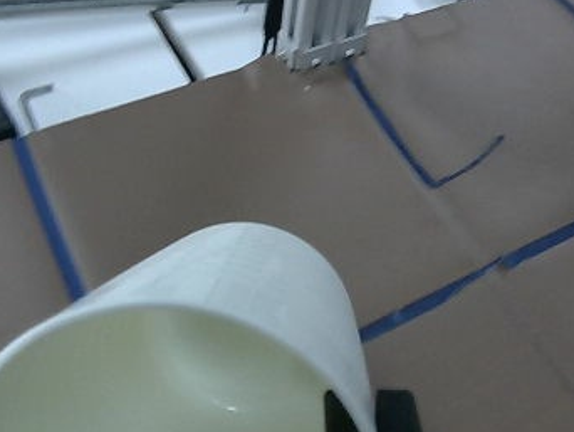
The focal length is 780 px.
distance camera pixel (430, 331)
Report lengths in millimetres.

It's about 485mm away.

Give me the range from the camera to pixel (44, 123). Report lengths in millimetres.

That's 656mm.

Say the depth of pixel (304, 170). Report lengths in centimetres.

It's about 55.0cm away.

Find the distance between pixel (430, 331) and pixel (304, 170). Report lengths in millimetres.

They're about 145mm apart.

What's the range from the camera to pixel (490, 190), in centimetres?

Somewhere near 55.5cm.

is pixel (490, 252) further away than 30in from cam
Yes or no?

no

